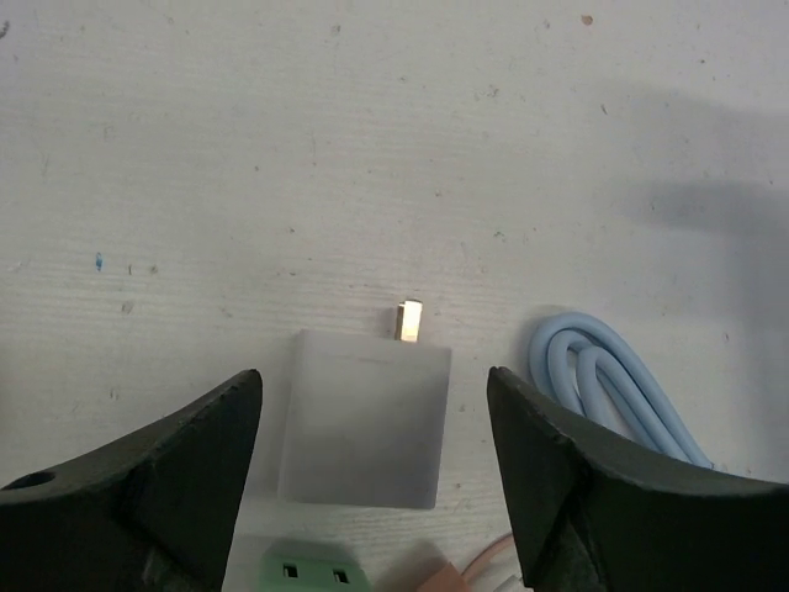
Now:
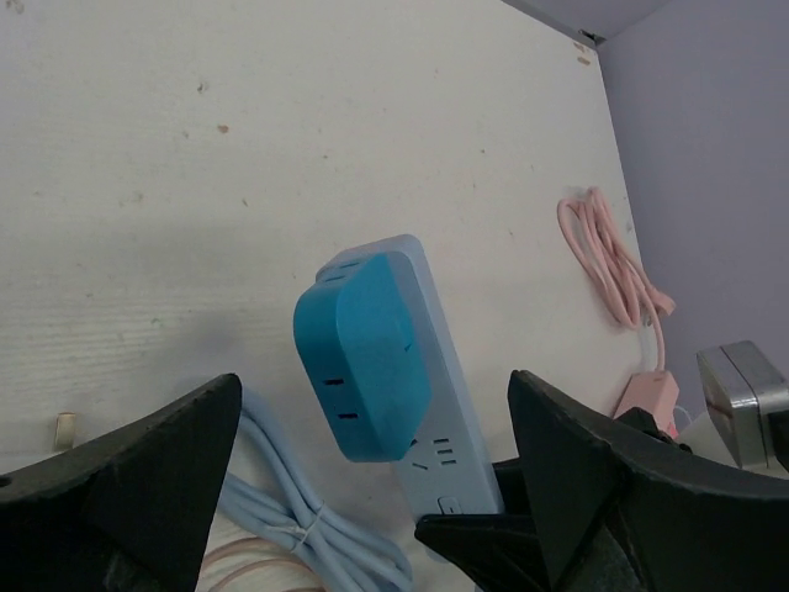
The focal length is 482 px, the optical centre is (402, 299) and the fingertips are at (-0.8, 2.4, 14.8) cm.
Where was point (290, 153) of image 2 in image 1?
[662, 54]
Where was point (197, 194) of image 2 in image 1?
[555, 94]
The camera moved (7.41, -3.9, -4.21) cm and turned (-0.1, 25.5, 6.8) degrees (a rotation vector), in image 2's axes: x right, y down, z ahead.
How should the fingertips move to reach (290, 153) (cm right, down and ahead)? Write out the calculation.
Same point in image 1: (662, 54)
Lens distortion: small
With the camera's turn undone = (662, 54) rotated by (0.1, -25.5, -6.8) degrees = (400, 66)
Disparity in x = 400 - 290 = 110 px
Pixels from centre = 400 - 402 = -2 px
Depth = (focal length × move right - pixels from centre × move ahead) / disparity = (482 × 7.41 - (-2) × (-4.21)) / 110 = (3571.62 - 8.42) / 110 = 3563.2 / 110 = 32.4 cm
Right of the camera = (x - centre x) × depth / focal length = (290 - 402) × 32.4 / 482 = -7.5 cm
Down from the camera = (y - centre y) × depth / focal length = (153 - 299) × 32.4 / 482 = -9.8 cm
Offset = (right, down, depth) - fingertips = (-7.5, -9.8, 32.4) - (-0.8, 2.4, 14.8) = (-6.7, -12.2, 17.6) cm
Between the fingers? no
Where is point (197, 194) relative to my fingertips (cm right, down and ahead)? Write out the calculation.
Same point in image 1: (555, 94)
Lens distortion: small
With the camera's turn undone = (555, 94) rotated by (0.1, -25.5, -6.8) degrees = (311, 95)
Disparity in x = 311 - 197 = 114 px
Pixels from centre = 311 - 402 = -91 px
Depth = (focal length × move right - pixels from centre × move ahead) / disparity = (482 × 7.41 - (-91) × (-4.21)) / 114 = (3571.62 - 383.11) / 114 = 3188.51 / 114 = 28.0 cm
Right of the camera = (x - centre x) × depth / focal length = (197 - 402) × 28.0 / 482 = -11.9 cm
Down from the camera = (y - centre y) × depth / focal length = (194 - 299) × 28.0 / 482 = -6.1 cm
Offset = (right, down, depth) - fingertips = (-11.9, -6.1, 28.0) - (-0.8, 2.4, 14.8) = (-11.1, -8.5, 13.2) cm
Between the fingers? no
